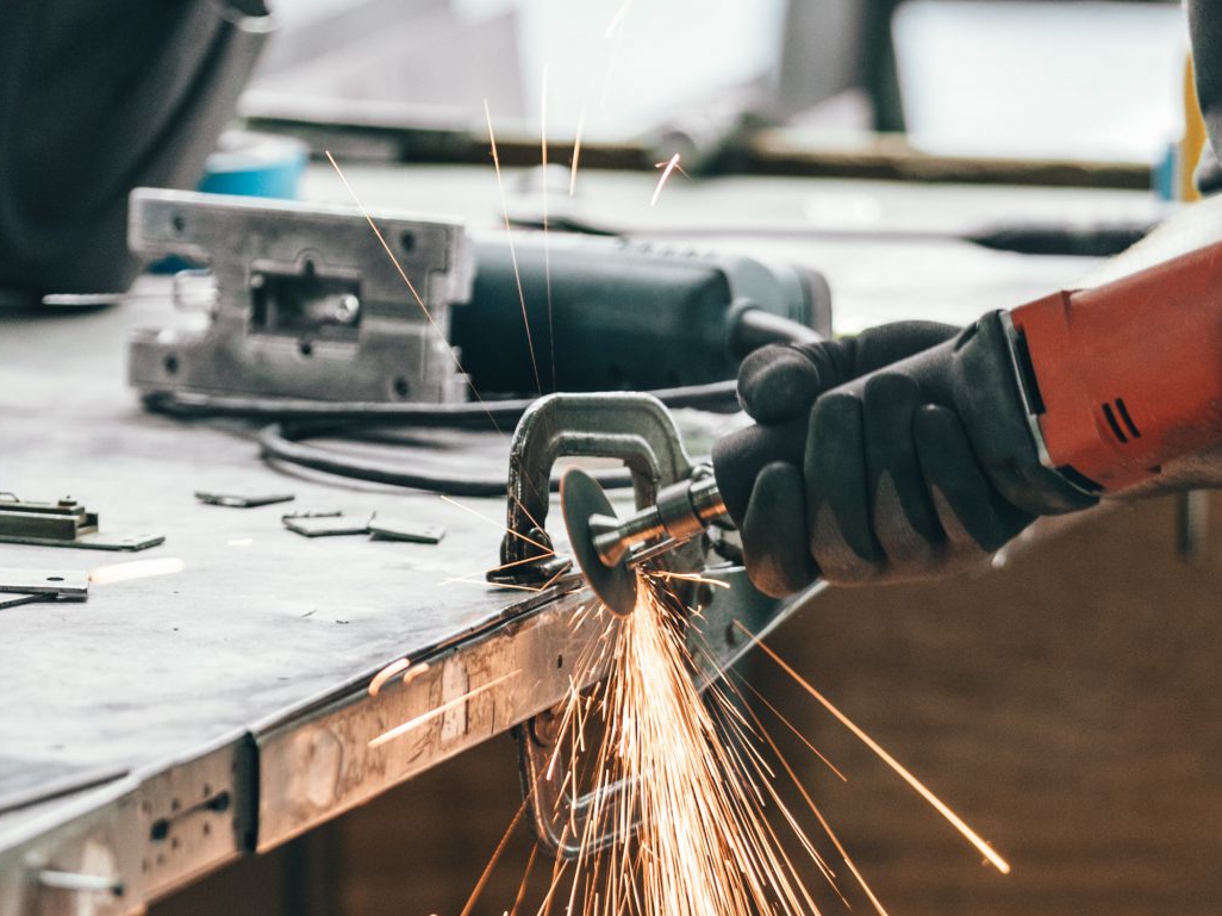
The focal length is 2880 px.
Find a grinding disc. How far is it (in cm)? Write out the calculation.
Position in the image: (586, 540)
Endpoints: (569, 471), (621, 612)
Size in the image = sqrt((621 - 569)^2 + (612 - 471)^2) = 150 px
Real size ≈ 5.3 cm
Distance = focal length * real size / size in the image = 2880 * 5.3 / 150 = 101.8 cm
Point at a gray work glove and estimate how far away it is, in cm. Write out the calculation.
Position in the image: (883, 455)
Endpoints: (723, 491), (1030, 432)
Size in the image = sqrt((1030 - 723)^2 + (491 - 432)^2) = 313 px
Real size ≈ 11.5 cm
Distance = focal length * real size / size in the image = 2880 * 11.5 / 313 = 105.8 cm
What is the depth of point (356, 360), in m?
1.331
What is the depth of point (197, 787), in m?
0.818
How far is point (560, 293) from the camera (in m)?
1.369
